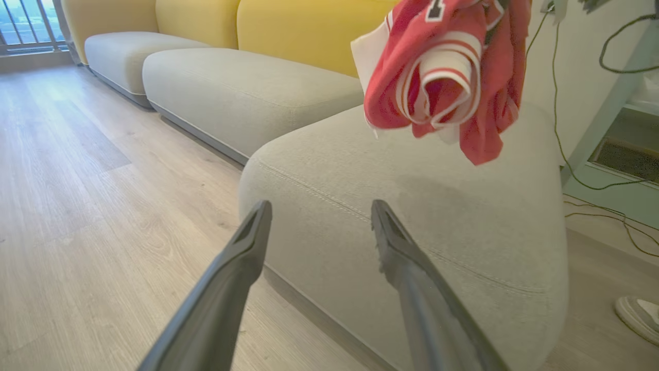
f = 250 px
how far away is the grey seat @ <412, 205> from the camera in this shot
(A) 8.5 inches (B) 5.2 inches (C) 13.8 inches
C

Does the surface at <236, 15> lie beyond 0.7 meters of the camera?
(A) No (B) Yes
B

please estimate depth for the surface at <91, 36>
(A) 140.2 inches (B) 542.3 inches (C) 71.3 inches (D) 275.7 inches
C

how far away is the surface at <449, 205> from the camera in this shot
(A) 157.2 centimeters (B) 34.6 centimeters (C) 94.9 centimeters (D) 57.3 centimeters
B

